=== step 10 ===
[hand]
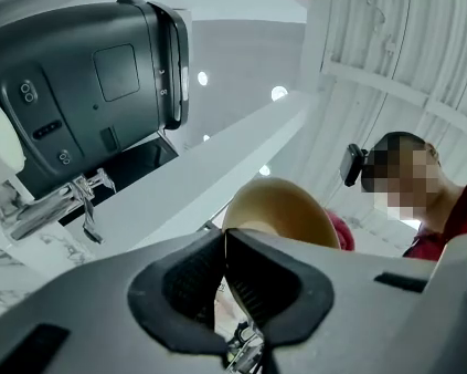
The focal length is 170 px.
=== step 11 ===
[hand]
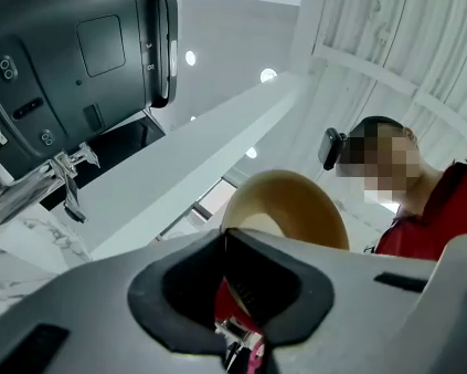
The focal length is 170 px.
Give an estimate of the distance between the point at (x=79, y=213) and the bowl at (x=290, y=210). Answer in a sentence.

That's roughly 193 mm.

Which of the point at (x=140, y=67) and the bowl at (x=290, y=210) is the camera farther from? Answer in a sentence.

I'd go with the point at (x=140, y=67).

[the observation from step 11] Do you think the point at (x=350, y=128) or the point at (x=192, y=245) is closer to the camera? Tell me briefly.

The point at (x=192, y=245), by the look of it.

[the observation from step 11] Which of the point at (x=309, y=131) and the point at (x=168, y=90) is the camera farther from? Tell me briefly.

the point at (x=309, y=131)

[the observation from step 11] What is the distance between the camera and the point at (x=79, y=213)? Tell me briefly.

Estimated at 115 mm.

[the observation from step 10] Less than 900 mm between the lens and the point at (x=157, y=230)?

yes

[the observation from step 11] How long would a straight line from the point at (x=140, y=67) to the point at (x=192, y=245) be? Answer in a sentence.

It's about 597 mm.

